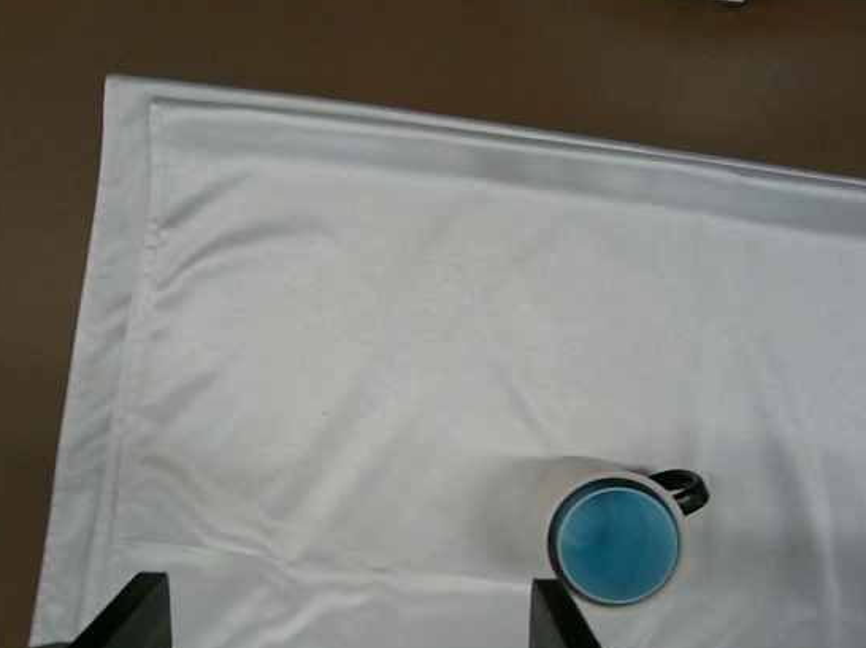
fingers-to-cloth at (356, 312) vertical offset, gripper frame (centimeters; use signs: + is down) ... -8.2
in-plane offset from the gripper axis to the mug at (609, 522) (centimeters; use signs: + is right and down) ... (15.7, 5.9)
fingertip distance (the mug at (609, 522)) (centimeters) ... 29.6
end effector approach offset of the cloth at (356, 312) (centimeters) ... 32.9
